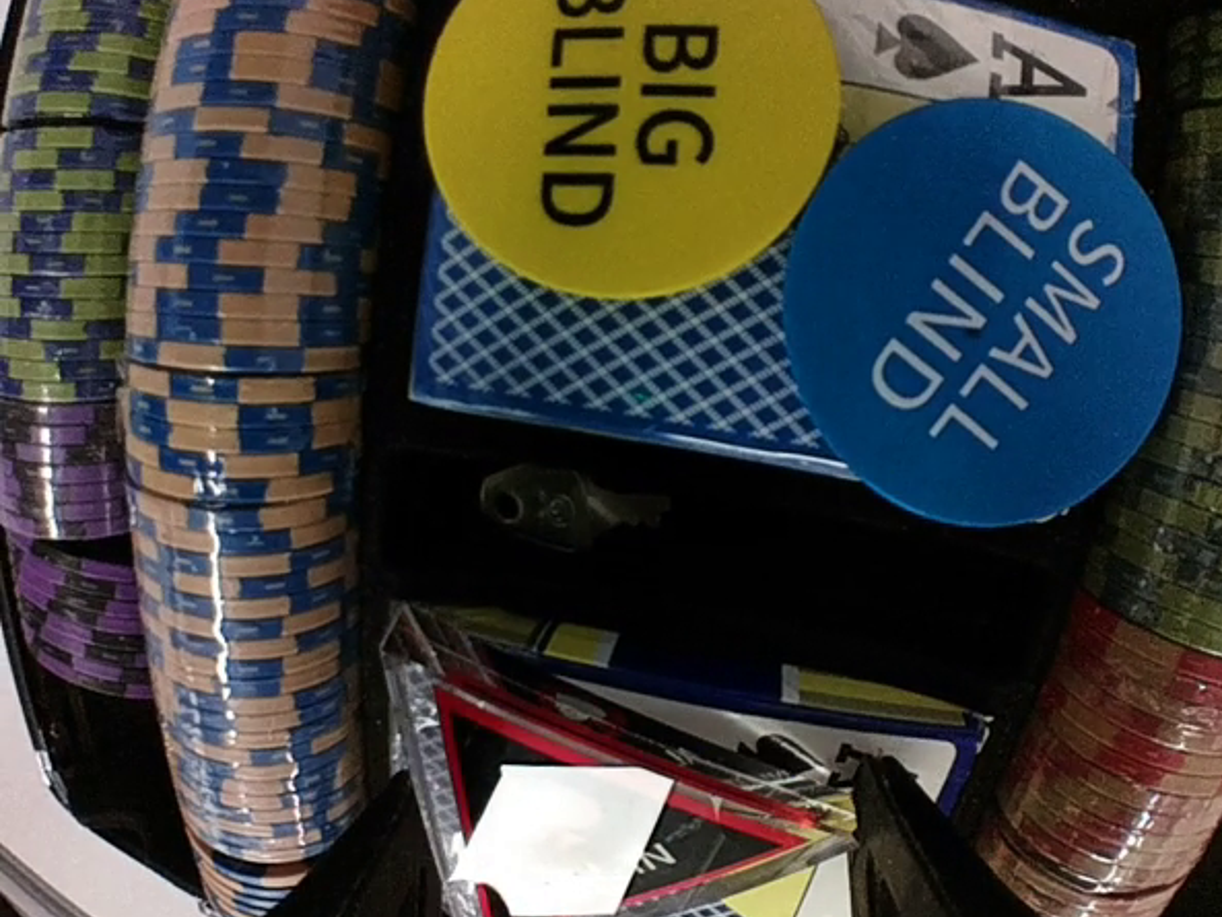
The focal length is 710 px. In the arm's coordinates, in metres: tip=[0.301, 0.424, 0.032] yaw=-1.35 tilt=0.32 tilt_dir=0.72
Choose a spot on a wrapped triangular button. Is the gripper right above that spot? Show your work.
Wrapped triangular button: at (617, 806)
Going straight down, the gripper lands at: (640, 807)
Error right in the picture: about -0.002 m
Error up in the picture: about 0.005 m
Picture right, in the arm's axes = (cos(yaw), sin(yaw)) = (cos(-1.35), sin(-1.35)) = (0.219, -0.976)
Picture up, in the arm's axes = (-sin(yaw), cos(yaw)) = (0.976, 0.219)
Move = error right * picture right + error up * picture up = -0.002 * (0.219, -0.976) + 0.005 * (0.976, 0.219) = (0.004, 0.003) m
Goal = tip + move = (0.301, 0.424) + (0.004, 0.003) = (0.305, 0.427) m
Length of the move = sqrt(0.004^2 + 0.003^2) = 0.005 m
Lined up (within 0.02 m)? 0.005 < 0.02, so yes
